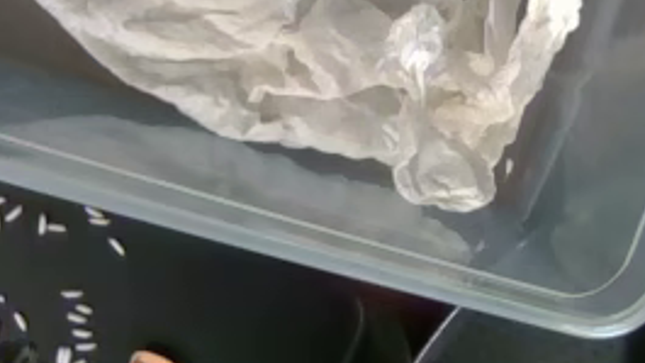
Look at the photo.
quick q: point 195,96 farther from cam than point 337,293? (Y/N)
N
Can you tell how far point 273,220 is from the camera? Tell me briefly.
Its depth is about 19.0 cm.
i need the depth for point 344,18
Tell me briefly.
About 24.5 cm.
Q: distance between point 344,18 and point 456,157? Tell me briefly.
Best guess: 5.6 cm.
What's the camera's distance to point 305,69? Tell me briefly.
Point 305,69 sits about 24.9 cm away.
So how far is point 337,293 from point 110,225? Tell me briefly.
My estimate is 8.1 cm.
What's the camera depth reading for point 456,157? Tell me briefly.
The camera is 24.5 cm from point 456,157.
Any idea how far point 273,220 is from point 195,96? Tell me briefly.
Around 7.5 cm, point to point.
